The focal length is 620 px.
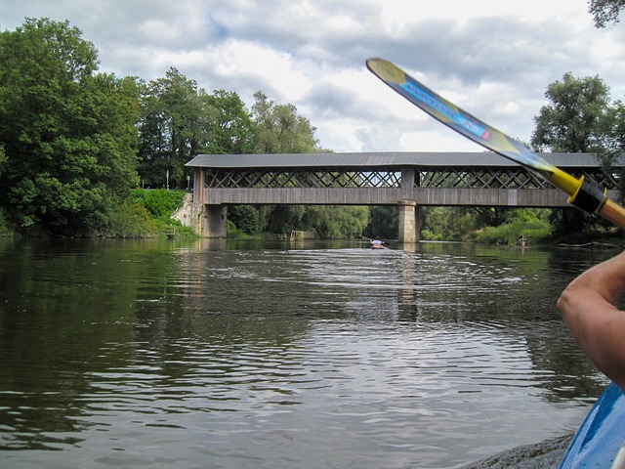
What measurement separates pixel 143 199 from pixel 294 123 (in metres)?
17.2

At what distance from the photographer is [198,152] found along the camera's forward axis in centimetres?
6438

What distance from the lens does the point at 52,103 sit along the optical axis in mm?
37906

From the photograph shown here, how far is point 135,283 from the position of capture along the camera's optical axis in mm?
12148

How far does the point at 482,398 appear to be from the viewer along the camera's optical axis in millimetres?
4566

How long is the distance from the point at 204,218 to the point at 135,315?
44719 millimetres

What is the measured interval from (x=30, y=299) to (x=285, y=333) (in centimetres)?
450

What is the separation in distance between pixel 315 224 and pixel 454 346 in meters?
64.3

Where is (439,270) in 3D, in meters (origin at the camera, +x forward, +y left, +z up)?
(18.48, -3.81, -1.07)

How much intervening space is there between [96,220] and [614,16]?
32.0m

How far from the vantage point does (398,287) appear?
42.3ft

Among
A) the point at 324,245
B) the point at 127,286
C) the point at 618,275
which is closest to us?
the point at 618,275

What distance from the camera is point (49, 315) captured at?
7840mm

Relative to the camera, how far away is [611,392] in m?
2.18

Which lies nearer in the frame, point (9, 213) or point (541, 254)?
point (541, 254)

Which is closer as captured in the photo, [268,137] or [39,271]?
[39,271]

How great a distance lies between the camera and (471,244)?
54938 mm

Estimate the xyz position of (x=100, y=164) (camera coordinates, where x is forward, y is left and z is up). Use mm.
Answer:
(39781, 13674, 4495)

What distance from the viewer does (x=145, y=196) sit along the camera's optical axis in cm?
5441

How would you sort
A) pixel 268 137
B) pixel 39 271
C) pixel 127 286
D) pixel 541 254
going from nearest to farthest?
pixel 127 286
pixel 39 271
pixel 541 254
pixel 268 137

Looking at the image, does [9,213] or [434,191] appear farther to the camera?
[434,191]

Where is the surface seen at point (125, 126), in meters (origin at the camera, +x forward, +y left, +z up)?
(42.78, 12.95, 7.47)

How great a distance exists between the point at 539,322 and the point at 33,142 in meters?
36.2
